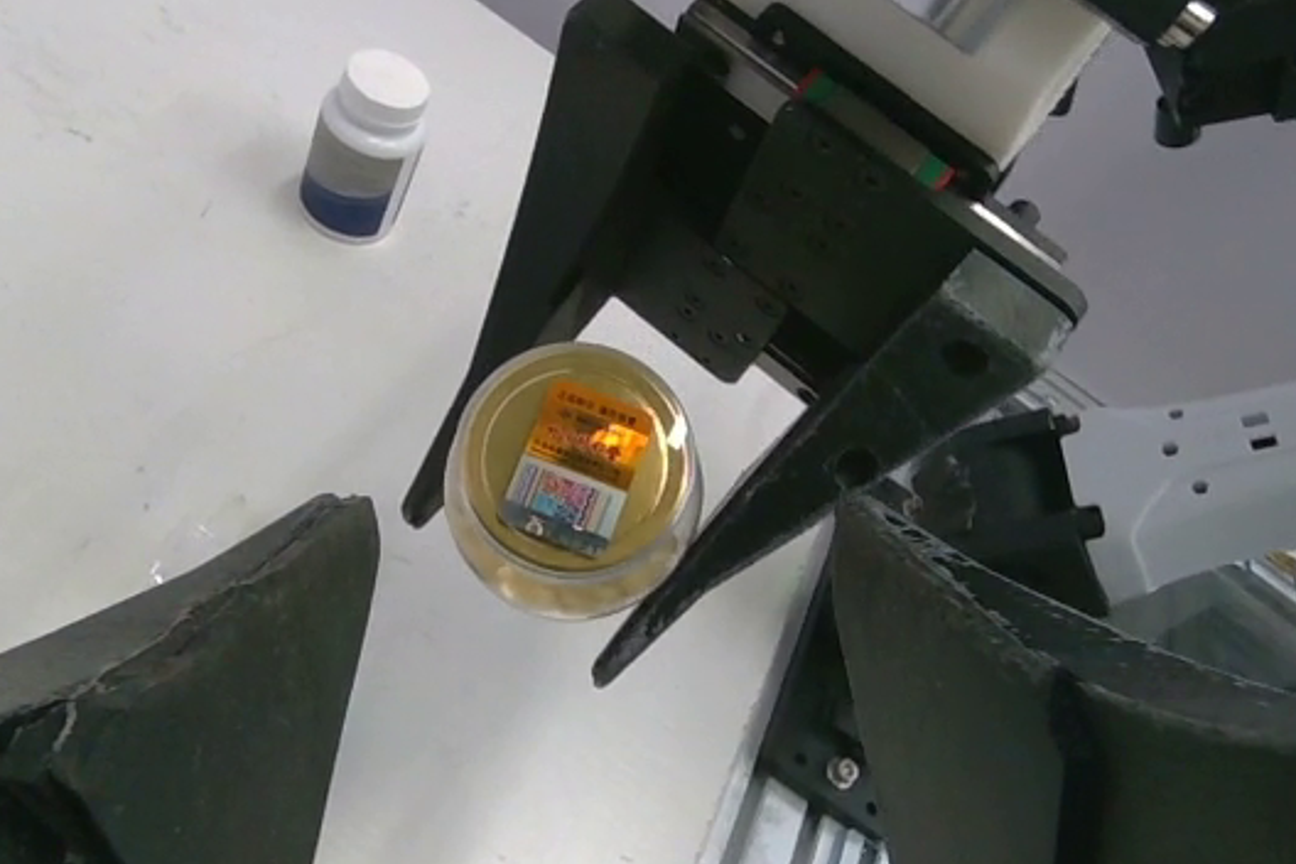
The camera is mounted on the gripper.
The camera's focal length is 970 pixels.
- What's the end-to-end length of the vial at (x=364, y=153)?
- 93 mm.
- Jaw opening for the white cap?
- 38 mm.
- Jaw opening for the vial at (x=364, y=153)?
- 47 mm.
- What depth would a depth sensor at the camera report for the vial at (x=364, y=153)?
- 439 mm.
